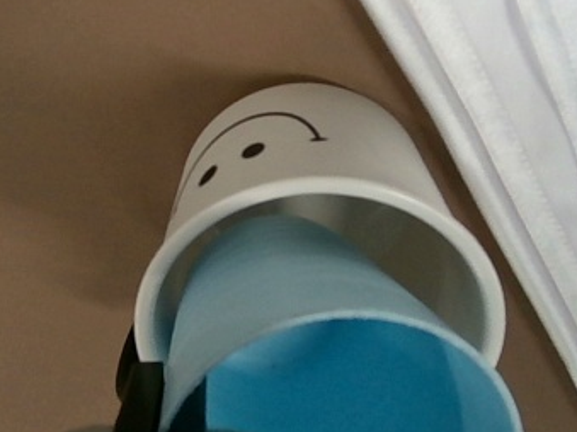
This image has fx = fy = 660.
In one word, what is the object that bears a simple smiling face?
Mug
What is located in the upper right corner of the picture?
A folded white fabric-like item
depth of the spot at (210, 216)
15.8 cm
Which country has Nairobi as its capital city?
Kenya
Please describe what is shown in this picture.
A blue cup is partly inside a white mug decorated with a simple smiling face, on a brown surface beside a folded white fabric-like item.
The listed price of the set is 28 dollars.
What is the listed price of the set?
The listed price of the set is 28 dollars.
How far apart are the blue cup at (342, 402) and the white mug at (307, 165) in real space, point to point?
7.8 cm
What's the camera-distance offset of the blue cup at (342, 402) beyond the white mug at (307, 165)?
3.9 cm
